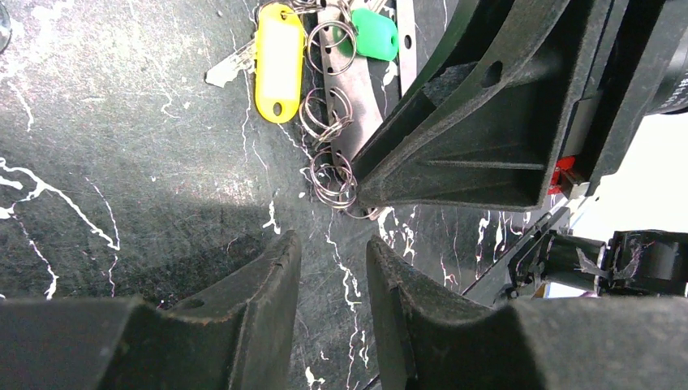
To widen the gap between the green key at (378, 32) and the white-tagged key at (239, 61) by nudging only the white-tagged key at (239, 61), which side of the white-tagged key at (239, 61) do you touch, right or left, in the camera's view?
Answer:
right
If things can only be pushed rightward in the camera's view, which of the green key at (378, 32) or the white-tagged key at (239, 61) should be pushed to widen the gap between them?
Answer:
the green key
